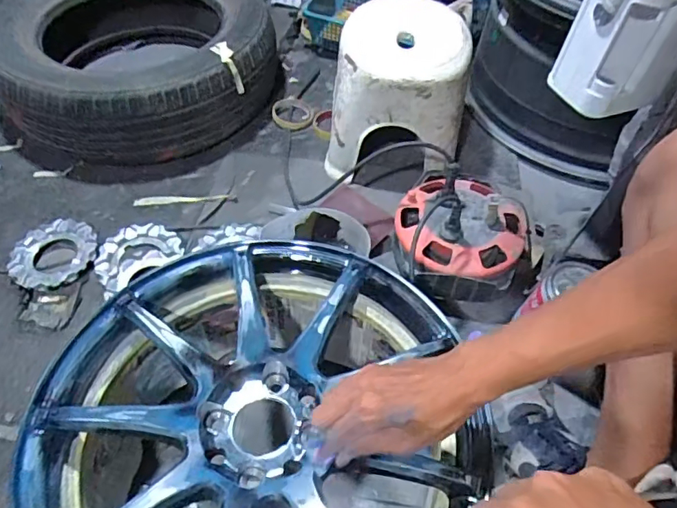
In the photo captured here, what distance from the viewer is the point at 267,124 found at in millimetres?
1051

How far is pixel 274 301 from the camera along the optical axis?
2.198ft

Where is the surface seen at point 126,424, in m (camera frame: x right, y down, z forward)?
(-0.198, 0.159, 0.486)

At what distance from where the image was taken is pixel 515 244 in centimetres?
79.5

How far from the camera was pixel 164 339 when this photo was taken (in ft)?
1.786

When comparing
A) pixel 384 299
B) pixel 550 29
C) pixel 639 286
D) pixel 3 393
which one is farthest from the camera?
pixel 550 29

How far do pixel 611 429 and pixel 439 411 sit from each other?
0.246 meters

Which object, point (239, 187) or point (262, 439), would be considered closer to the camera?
point (262, 439)

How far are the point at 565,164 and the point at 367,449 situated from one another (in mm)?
752

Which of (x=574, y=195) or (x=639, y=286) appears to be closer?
(x=639, y=286)

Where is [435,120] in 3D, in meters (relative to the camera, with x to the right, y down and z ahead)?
(0.160, -0.219, 0.855)

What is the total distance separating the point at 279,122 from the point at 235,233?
28.8 cm

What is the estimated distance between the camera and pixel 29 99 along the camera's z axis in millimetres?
867

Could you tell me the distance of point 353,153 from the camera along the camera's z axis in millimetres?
901

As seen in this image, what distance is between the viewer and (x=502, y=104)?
40.41 inches

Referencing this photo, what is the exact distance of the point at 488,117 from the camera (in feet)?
3.500

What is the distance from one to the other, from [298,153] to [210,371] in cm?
57.7

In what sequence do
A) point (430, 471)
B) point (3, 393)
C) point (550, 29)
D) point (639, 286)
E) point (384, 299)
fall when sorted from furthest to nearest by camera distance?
point (550, 29)
point (3, 393)
point (384, 299)
point (430, 471)
point (639, 286)

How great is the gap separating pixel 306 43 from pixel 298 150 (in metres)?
0.341

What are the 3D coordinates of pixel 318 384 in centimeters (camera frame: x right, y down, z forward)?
(-2.1, 13.4, 53.4)

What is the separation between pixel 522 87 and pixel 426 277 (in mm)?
454

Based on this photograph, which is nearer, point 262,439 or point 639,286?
point 639,286

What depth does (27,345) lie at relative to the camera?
737mm
